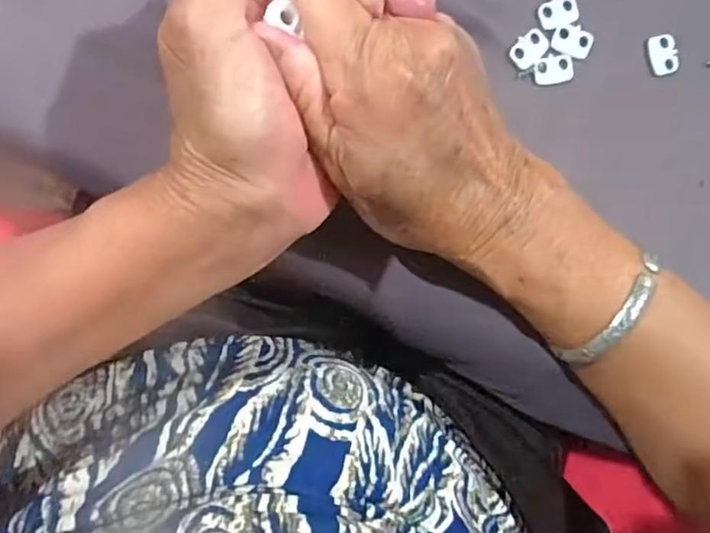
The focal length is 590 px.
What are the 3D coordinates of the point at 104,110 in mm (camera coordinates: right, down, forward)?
(-115, -71, 269)

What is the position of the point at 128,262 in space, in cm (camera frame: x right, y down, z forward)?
(-7.7, -0.1, 20.0)

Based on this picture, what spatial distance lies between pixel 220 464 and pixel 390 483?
78 mm

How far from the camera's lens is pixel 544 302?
0.23 meters

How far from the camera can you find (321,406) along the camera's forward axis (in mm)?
284

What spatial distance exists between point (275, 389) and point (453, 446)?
102mm

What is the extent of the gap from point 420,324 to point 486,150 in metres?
0.17

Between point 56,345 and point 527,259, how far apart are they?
17.7 cm

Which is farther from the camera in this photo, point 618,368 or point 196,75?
point 618,368

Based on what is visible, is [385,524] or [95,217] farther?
[385,524]

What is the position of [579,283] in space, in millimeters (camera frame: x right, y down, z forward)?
(85, 7, 223)

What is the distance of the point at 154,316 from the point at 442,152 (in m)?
0.12

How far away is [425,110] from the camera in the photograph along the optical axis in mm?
192

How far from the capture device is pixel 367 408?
0.963 feet

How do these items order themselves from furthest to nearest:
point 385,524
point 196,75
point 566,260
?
1. point 385,524
2. point 566,260
3. point 196,75

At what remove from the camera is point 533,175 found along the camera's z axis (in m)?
0.23

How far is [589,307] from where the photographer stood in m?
0.22

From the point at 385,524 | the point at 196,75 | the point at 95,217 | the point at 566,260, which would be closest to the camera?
the point at 196,75

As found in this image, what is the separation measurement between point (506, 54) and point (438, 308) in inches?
5.98

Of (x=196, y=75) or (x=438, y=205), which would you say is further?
(x=438, y=205)

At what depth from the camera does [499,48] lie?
27.1cm

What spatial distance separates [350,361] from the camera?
334 mm

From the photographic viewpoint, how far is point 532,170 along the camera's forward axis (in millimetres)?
226
